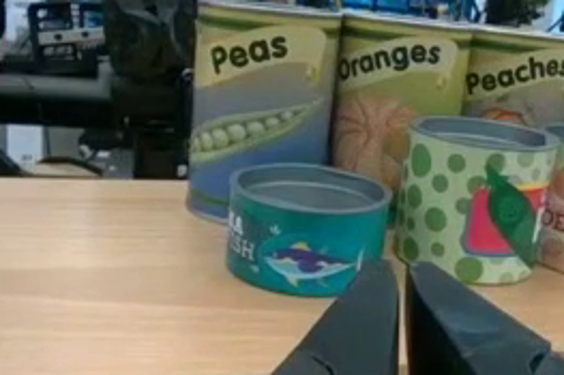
In this image, the depth of the green-dotted can @ x=475, y=198 is roughly 10.8 inches.
To fit around the short teal can @ x=309, y=232, the fingers should spread 2.3 inches.
